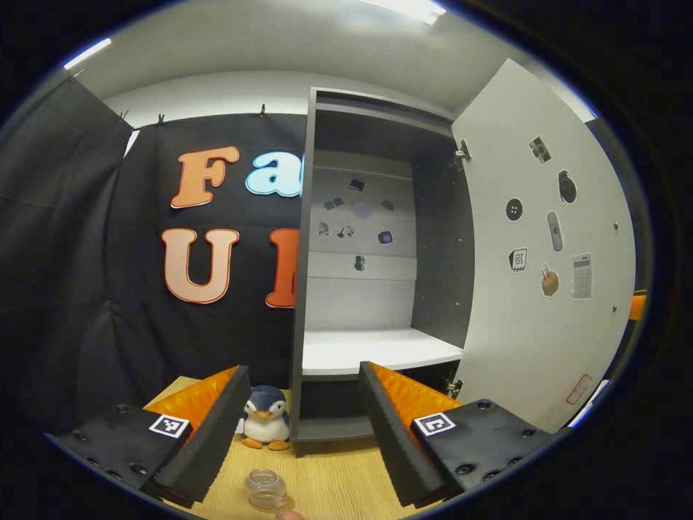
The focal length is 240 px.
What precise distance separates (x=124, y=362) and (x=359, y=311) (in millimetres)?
1010

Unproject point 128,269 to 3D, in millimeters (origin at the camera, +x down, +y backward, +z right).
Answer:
(38, -616, -866)

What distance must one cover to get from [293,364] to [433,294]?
1.416 feet

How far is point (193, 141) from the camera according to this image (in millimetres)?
748

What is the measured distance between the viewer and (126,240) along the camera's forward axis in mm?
620

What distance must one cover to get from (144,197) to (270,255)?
66.3 centimetres

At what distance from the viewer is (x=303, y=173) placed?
35.1 cm

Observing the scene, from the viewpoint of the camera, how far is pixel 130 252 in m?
0.629

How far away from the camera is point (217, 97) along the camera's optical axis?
780 mm

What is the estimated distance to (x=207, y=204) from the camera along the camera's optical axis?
0.742m

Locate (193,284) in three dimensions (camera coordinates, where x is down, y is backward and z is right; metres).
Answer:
(0.101, -0.703, -0.552)

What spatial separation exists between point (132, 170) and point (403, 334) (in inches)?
52.90

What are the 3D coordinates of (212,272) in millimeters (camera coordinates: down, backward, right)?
(51, -721, -474)

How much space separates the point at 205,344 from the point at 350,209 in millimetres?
760

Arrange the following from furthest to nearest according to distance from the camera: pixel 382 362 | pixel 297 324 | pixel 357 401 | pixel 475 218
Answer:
pixel 357 401 → pixel 475 218 → pixel 382 362 → pixel 297 324

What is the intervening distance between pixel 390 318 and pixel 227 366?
63.6cm

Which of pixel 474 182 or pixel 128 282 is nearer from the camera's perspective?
pixel 474 182

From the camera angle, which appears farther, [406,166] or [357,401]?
[406,166]

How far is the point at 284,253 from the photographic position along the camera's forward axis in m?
0.770

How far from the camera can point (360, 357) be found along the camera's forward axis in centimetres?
41.4

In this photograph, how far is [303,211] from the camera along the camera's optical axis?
1.129 ft

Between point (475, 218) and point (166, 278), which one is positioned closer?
point (475, 218)

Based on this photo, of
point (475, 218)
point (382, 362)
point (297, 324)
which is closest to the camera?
point (297, 324)
